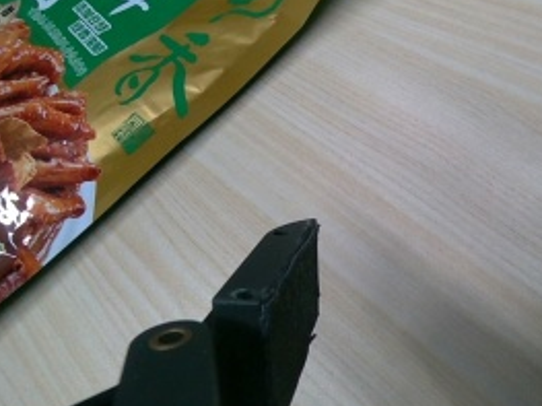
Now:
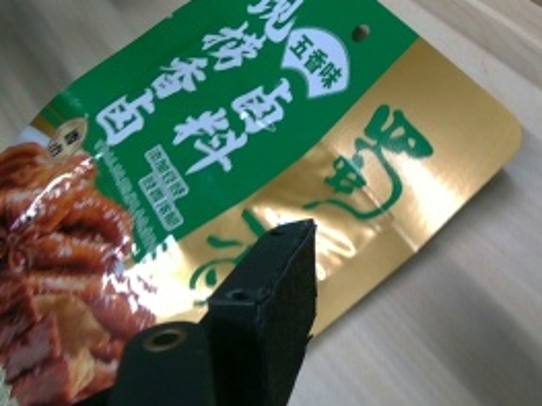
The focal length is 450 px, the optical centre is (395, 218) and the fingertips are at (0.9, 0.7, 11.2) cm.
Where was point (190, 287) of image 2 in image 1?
[116, 92]
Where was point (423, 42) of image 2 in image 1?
out of view
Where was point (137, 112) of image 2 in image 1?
out of view
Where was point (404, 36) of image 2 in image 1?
out of view
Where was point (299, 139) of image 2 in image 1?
out of view
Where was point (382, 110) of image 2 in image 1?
out of view
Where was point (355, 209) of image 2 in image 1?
[252, 12]
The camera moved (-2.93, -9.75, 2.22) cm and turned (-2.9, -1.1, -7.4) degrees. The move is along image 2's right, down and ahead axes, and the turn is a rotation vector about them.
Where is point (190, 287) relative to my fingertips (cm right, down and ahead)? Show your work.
In image 1: (116, 92)
Lens distortion: small
With the camera's turn undone = (116, 92) rotated by (2.9, 1.1, 7.4) degrees = (143, 34)
Disparity in y = 34 - 287 = -253 px
Pixels from centre = 34 - 218 = -184 px
Depth = (focal length × move down - pixels from centre × move ahead) / disparity = (450 × (-9.75) - (-184) × 2.22) / (-253) = (-4387.5 - (-408.48)) / (-253) = -3979.02 / (-253) = 15.7 cm
Right of the camera = (x - centre x) × depth / focal length = (190 - 395) × 15.7 / 450 = -7.2 cm
Down from the camera = (y - centre y) × depth / focal length = (287 - 218) × 15.7 / 450 = 2.4 cm
From the fingertips = (right, down, depth) - fingertips = (-7.2, 2.4, 15.7) - (0.9, 0.7, 11.2) = (-8.1, 1.7, 4.5) cm
If I closed now, would that point be between the fingertips? no
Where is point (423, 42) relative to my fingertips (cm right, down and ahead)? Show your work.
In image 1: out of view, so can't triangulate
Depth by eye ≈ 17.1 cm
Right of the camera = (x - centre x) × depth / focal length = (423 - 395) × 17.1 / 450 = 1.1 cm
Down from the camera = (y - centre y) × depth / focal length = (42 - 218) × 17.1 / 450 = -6.7 cm
From the fingertips = (right, down, depth) - fingertips = (1.1, -6.7, 17.1) - (0.9, 0.7, 11.2) = (0.2, -7.4, 5.9) cm
If I closed now, would that point be between the fingertips? no
